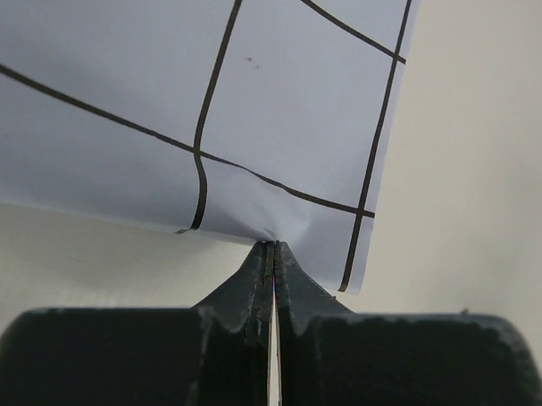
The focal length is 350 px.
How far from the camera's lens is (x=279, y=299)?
0.085 meters

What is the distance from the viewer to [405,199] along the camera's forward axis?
0.759 ft

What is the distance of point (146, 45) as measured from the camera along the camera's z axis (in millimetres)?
116

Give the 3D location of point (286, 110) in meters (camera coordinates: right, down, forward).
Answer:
(0.006, -0.039, 0.149)

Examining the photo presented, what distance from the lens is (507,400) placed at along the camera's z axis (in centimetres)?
2.8

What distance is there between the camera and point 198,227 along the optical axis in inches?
5.34

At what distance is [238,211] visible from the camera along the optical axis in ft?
0.460

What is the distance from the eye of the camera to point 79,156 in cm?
11.0

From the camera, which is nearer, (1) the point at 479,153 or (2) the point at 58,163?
(2) the point at 58,163

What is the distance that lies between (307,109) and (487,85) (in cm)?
18.2

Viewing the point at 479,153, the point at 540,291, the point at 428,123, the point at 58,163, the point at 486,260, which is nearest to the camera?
the point at 58,163

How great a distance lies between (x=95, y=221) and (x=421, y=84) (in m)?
0.197

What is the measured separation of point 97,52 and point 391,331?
117 mm

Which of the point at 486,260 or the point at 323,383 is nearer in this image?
the point at 323,383

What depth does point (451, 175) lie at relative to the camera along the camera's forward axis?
0.838ft

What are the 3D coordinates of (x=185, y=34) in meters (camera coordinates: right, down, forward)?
(-0.030, -0.059, 0.122)

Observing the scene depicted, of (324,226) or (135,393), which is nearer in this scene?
(135,393)

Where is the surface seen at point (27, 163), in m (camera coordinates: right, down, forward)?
(-0.071, -0.011, 0.102)

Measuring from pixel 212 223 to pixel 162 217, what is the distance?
0.064 feet

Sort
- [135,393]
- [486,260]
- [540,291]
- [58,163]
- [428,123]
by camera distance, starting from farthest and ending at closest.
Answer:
[540,291] → [486,260] → [428,123] → [58,163] → [135,393]

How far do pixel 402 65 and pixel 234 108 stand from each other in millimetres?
100

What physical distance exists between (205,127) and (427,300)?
23.2 cm

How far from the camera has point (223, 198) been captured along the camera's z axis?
0.136 m
